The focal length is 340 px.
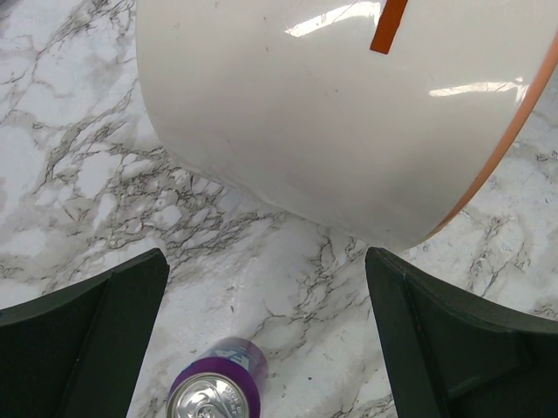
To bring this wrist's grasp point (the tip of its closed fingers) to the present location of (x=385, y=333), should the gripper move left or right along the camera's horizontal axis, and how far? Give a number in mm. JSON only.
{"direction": "right", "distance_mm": 45}

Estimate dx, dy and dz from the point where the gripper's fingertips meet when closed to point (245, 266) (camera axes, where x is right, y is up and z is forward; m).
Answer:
(-0.030, -0.036, 0.199)

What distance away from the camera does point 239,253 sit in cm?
35.1

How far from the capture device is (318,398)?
32.2cm

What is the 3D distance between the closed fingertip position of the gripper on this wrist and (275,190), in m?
0.06

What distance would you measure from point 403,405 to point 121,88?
1.373 ft

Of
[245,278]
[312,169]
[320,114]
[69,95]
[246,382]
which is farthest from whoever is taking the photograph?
[69,95]

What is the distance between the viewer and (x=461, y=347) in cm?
7.1

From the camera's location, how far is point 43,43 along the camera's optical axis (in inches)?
16.10

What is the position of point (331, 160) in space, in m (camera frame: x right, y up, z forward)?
(0.023, 0.025, 0.161)

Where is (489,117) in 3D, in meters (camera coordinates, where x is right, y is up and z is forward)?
(0.078, 0.037, 0.128)

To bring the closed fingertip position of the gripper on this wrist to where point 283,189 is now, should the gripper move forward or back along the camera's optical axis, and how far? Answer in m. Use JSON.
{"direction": "forward", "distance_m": 0.049}

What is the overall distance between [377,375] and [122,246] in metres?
0.29

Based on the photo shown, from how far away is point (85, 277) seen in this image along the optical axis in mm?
350

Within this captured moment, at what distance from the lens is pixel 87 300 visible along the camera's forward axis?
9.1 centimetres

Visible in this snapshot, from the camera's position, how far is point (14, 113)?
39.1cm

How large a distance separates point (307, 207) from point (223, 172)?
5.7 centimetres

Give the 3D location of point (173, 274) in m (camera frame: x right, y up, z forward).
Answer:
(-0.111, -0.062, 0.349)

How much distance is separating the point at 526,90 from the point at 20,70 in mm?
503

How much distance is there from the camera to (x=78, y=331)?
0.284 feet

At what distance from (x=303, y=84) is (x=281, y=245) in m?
0.23

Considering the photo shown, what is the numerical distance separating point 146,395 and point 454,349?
33.6 cm

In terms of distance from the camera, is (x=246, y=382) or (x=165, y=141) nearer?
(x=165, y=141)

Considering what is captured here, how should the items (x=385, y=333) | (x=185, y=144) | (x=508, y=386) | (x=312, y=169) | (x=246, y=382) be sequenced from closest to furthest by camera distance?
(x=508, y=386), (x=385, y=333), (x=312, y=169), (x=185, y=144), (x=246, y=382)

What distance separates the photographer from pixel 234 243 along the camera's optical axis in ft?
1.16

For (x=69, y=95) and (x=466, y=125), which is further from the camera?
(x=69, y=95)

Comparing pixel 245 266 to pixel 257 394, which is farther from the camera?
pixel 245 266
